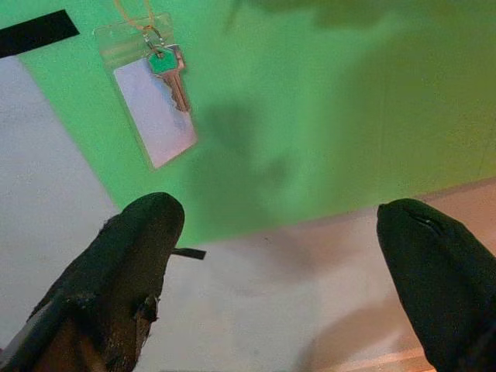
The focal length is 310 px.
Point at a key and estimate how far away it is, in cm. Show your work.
Position in the image: (166, 62)
Edges: (162, 47), (180, 110)
Apparent span = sqrt((180 - 162)^2 + (110 - 47)^2) = 66 px
True span ≈ 4.8 cm
Depth = focal length * true span / apparent span = 310 * 4.8 / 66 = 22.5 cm
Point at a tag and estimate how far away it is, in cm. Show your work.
Position in the image: (166, 129)
Edges: (136, 60), (177, 154)
Apparent span = sqrt((177 - 136)^2 + (154 - 60)^2) = 103 px
True span ≈ 7.9 cm
Depth = focal length * true span / apparent span = 310 * 7.9 / 103 = 23.8 cm
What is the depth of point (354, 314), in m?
0.567
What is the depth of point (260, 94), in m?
0.277
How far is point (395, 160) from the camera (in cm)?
34.3
